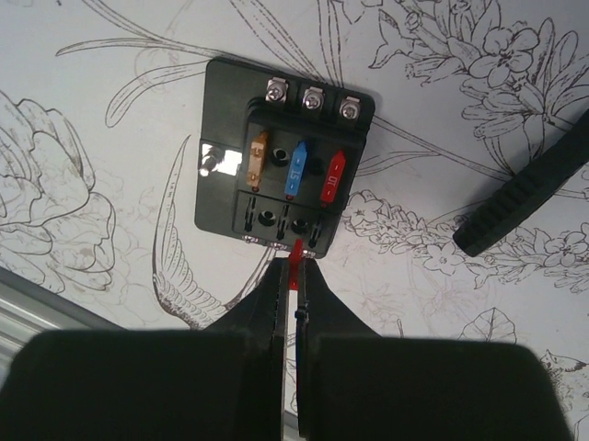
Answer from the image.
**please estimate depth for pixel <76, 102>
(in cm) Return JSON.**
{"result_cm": 16.5}

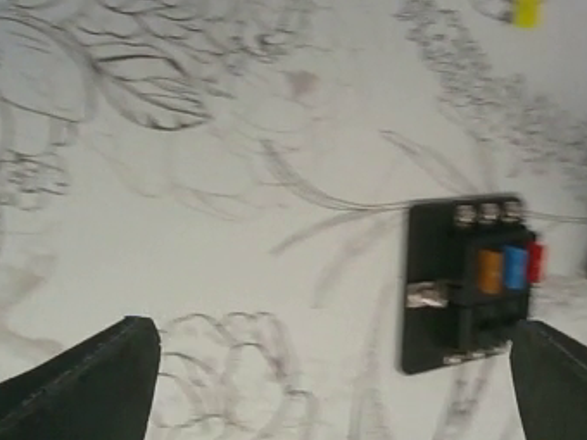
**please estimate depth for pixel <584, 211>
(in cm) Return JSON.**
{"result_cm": 36.7}

